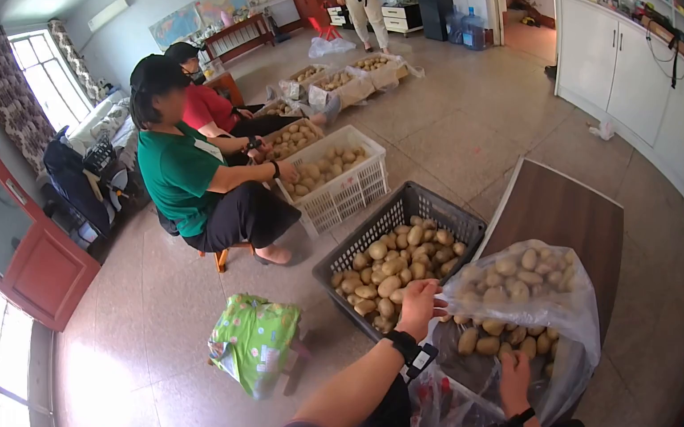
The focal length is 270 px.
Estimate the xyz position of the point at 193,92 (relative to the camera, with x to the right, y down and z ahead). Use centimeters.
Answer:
(-80.4, -66.9, 123.0)

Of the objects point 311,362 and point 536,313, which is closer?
point 536,313

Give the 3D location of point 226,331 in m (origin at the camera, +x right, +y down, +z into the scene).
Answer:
(-0.384, 0.403, 0.805)

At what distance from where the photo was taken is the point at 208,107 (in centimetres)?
133.4

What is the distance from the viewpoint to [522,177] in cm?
88.1

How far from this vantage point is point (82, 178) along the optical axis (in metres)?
1.341

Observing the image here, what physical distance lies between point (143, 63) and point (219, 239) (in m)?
0.744

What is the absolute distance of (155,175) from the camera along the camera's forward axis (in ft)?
2.517

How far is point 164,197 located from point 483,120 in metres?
1.935

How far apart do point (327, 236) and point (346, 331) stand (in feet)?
1.473

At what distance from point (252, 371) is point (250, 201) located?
1.875ft

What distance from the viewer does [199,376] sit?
0.938 metres

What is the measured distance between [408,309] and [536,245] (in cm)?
46.7

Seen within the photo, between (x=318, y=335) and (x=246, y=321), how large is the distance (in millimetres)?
294

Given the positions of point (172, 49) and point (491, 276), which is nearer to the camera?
point (491, 276)

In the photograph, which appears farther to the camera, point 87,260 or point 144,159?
point 87,260

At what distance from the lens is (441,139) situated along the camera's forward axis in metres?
1.574

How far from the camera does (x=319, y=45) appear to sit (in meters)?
3.357

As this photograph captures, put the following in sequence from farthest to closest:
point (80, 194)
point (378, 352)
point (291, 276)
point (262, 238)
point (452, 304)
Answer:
point (80, 194) → point (291, 276) → point (262, 238) → point (452, 304) → point (378, 352)

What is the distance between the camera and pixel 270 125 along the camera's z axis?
1623 mm

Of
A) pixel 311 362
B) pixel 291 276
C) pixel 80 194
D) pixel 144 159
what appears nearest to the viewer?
pixel 144 159

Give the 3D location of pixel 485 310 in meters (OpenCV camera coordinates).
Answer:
(0.339, 0.226, 0.548)

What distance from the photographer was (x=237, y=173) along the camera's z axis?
932mm
